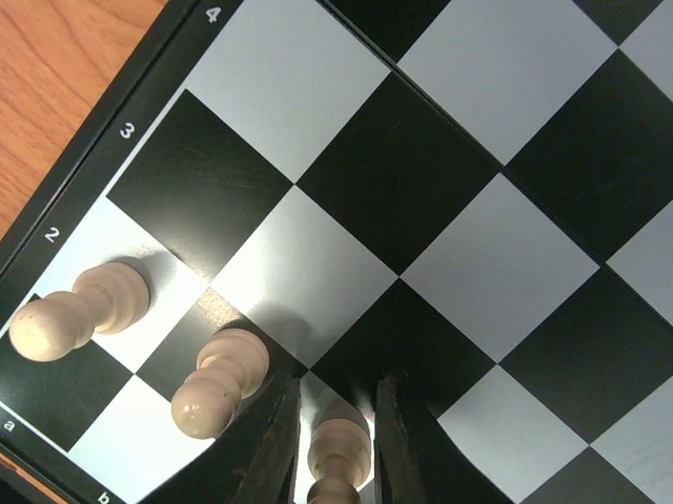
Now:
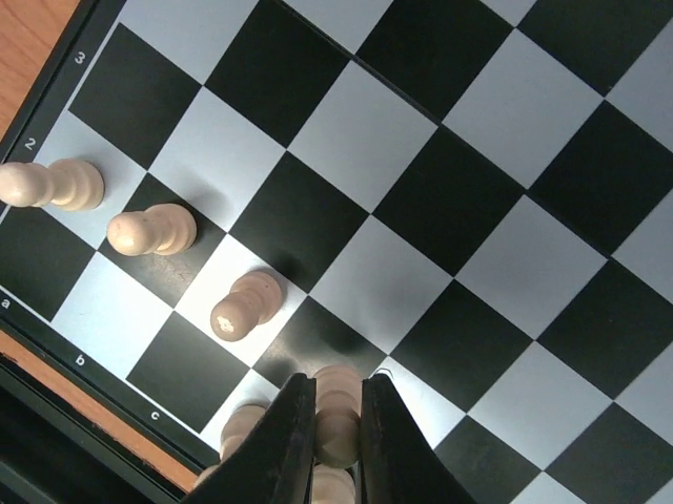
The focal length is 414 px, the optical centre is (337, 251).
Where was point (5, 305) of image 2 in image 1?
[9, 427]
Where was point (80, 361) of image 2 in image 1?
[103, 500]
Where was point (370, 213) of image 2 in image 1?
[496, 362]
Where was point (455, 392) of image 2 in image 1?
out of view
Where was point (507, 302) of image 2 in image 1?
[651, 479]
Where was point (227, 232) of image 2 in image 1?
[309, 369]
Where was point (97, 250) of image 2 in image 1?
[134, 373]
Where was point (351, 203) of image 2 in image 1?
[474, 348]
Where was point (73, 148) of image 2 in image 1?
[109, 246]
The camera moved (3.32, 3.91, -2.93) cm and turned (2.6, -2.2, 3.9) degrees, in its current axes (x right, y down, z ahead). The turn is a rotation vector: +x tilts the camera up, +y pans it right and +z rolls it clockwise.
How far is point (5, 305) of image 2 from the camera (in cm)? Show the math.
Same point in image 1: (9, 427)
Lens distortion: small
With the camera's turn undone = (9, 427) rotated by (-2.6, 2.2, -3.9) degrees = (41, 466)
Disparity in y = 466 − 305 = 161 px
Pixels from centre = 466 − 251 = 215 px
Depth = (focal length × move down − pixels from centre × move ahead) ÷ disparity = (414 × 3.91 − 215 × (-2.93)) ÷ 161 = (1618.74 − (-629.95)) ÷ 161 = 2248.69 ÷ 161 = 14.0 cm
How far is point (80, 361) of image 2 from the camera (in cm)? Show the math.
Same point in image 1: (103, 500)
Lens distortion: small
With the camera's turn undone = (103, 500) rotated by (-2.6, 2.2, -3.9) degrees = (135, 536)
Disparity in y = 536 − 361 = 175 px
Pixels from centre = 536 − 251 = 285 px
Depth = (focal length × move down − pixels from centre × move ahead) ÷ disparity = (414 × 3.91 − 285 × (-2.93)) ÷ 175 = (1618.74 − (-835.05)) ÷ 175 = 2453.79 ÷ 175 = 14.0 cm
